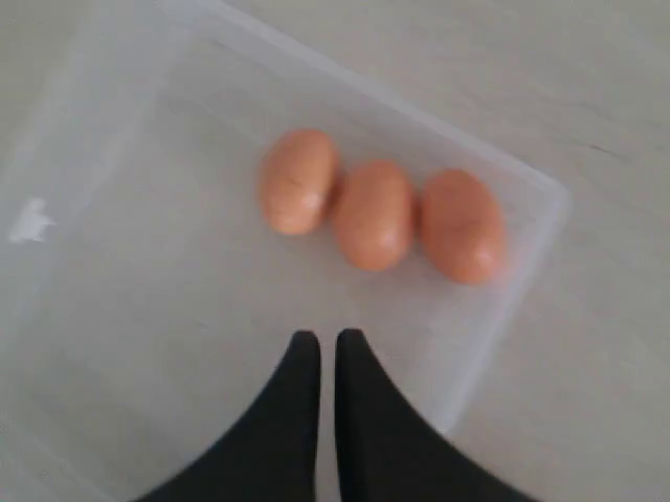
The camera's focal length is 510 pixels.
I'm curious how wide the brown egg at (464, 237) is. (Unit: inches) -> 1.6 inches.
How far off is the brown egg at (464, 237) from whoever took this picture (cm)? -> 24.6 centimeters.
